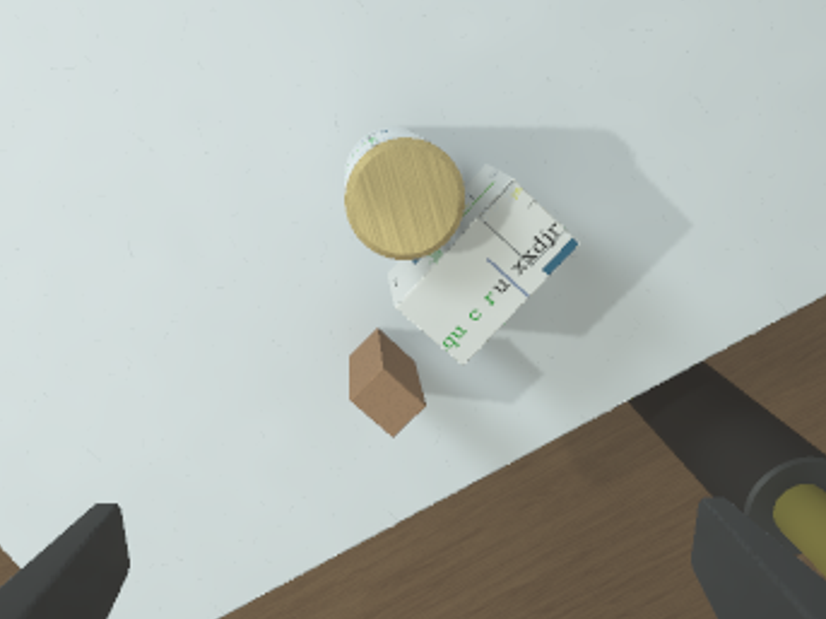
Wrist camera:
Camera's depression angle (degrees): 74
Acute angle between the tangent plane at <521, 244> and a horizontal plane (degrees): 0
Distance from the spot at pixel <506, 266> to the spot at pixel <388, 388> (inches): 4
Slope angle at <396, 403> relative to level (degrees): 1
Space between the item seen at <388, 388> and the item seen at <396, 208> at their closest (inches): 3
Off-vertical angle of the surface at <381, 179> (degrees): 90
